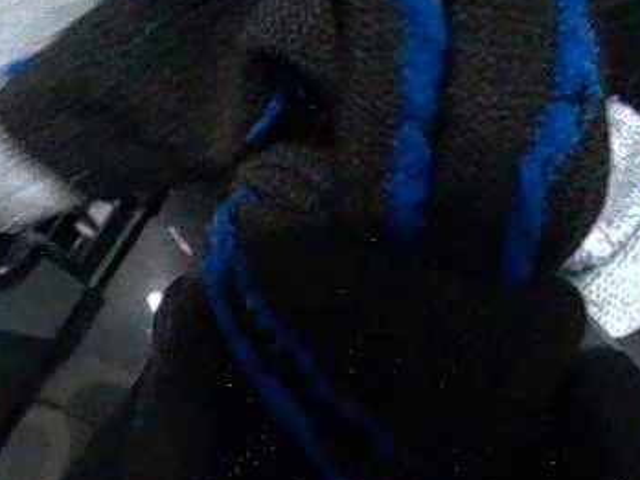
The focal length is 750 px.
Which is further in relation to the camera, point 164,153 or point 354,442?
point 164,153

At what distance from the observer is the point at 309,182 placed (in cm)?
7.2

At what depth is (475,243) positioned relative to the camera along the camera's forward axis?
6.7 centimetres

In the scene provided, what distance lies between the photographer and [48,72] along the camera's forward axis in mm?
91

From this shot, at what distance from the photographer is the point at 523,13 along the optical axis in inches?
2.51

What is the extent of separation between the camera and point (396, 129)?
0.216ft

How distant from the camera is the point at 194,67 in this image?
8.0 cm

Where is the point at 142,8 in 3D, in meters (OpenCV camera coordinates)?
(-0.019, -0.024, 0.078)

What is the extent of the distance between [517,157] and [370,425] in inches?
1.08

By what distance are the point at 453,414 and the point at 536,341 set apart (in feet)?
0.033

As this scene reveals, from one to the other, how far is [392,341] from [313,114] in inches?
0.92

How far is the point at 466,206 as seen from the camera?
0.066 m

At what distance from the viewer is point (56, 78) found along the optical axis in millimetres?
90

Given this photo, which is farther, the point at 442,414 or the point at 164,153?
the point at 164,153

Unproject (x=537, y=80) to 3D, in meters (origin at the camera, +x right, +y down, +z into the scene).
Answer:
(0.019, -0.014, 0.064)

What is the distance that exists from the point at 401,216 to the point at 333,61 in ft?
0.050

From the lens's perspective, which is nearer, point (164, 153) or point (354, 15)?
point (354, 15)

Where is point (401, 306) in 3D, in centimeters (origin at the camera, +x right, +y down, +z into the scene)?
(0.7, 0.6, 6.8)

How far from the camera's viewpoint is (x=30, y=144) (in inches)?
3.75
